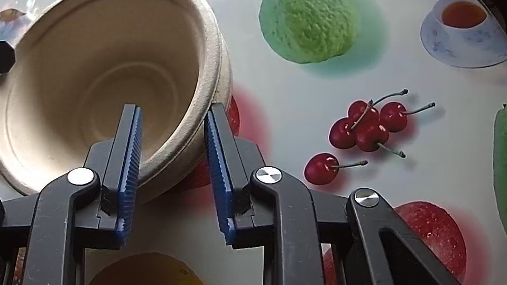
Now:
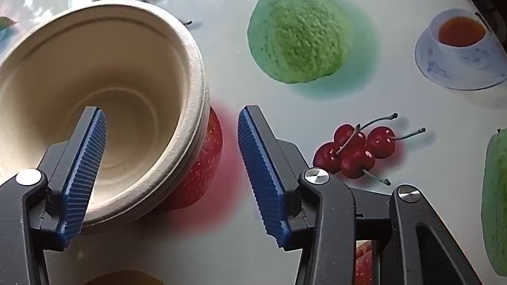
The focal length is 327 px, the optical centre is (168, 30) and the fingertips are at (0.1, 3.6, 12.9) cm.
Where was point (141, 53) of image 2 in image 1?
[157, 24]
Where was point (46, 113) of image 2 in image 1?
[62, 95]
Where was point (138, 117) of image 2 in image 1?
[157, 91]
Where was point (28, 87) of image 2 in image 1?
[43, 70]
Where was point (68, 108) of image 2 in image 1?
[85, 88]
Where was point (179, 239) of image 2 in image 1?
[200, 218]
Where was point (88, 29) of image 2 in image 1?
[103, 4]
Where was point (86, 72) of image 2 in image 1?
[101, 49]
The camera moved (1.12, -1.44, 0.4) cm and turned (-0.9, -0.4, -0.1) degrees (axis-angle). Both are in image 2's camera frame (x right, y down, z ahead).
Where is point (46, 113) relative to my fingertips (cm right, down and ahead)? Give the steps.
Match in image 1: (62, 95)
Lens distortion: too large to triangulate
Estimated depth ≈ 19.0 cm
Right of the camera ≈ -7.6 cm
Down from the camera ≈ 5.2 cm
Offset = (right, down, depth) - fingertips = (-7.6, 5.2, 19.0) - (0.1, 3.6, 12.9) = (-7.7, 1.6, 6.1) cm
If I closed now, would that point be between the fingertips? no
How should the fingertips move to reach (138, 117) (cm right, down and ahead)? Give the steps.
Match in image 1: (157, 91)
Lens distortion: too large to triangulate
Estimated depth ≈ 18.3 cm
Right of the camera = (x - centre x) · depth / focal length = (138 - 168) · 18.3 / 327 = -1.7 cm
Down from the camera = (y - centre y) · depth / focal length = (117 - 30) · 18.3 / 327 = 4.9 cm
Offset = (right, down, depth) - fingertips = (-1.7, 4.9, 18.3) - (0.1, 3.6, 12.9) = (-1.8, 1.3, 5.4) cm
If I closed now, would that point be between the fingertips? no
